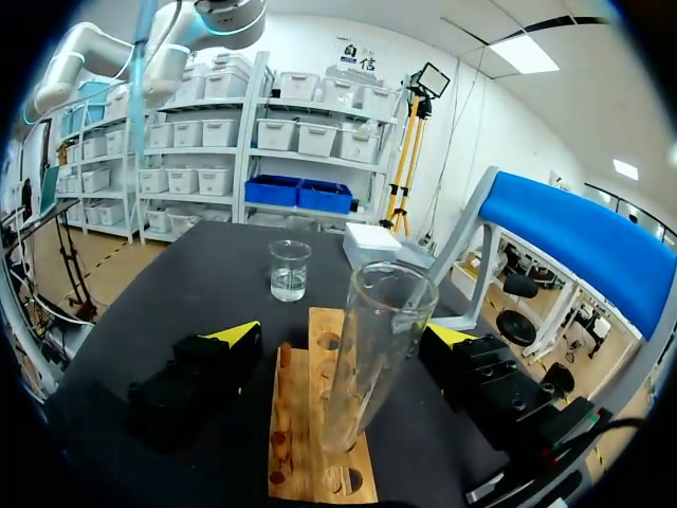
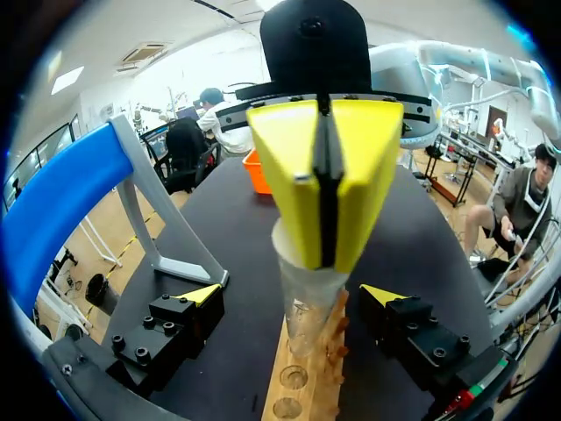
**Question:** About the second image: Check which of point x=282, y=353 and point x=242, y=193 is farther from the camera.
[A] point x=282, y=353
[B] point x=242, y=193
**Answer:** [B]

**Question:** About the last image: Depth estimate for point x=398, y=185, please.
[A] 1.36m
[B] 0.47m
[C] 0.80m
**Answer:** [B]

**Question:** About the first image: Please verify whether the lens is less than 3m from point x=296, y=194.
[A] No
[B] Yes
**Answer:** [B]

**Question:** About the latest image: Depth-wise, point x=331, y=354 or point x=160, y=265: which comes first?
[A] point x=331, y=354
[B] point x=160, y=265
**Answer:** [A]

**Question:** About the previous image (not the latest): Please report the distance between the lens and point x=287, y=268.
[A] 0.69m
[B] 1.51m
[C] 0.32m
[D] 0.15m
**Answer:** [C]

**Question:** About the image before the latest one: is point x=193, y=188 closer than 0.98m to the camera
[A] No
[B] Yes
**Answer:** [A]

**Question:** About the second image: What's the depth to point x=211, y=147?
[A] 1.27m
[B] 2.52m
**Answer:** [A]

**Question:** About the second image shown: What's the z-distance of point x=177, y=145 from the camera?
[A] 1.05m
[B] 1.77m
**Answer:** [A]

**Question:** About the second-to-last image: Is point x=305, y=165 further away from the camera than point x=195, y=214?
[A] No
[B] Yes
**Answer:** [B]

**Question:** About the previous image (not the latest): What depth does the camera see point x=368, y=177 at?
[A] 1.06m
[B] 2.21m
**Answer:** [B]

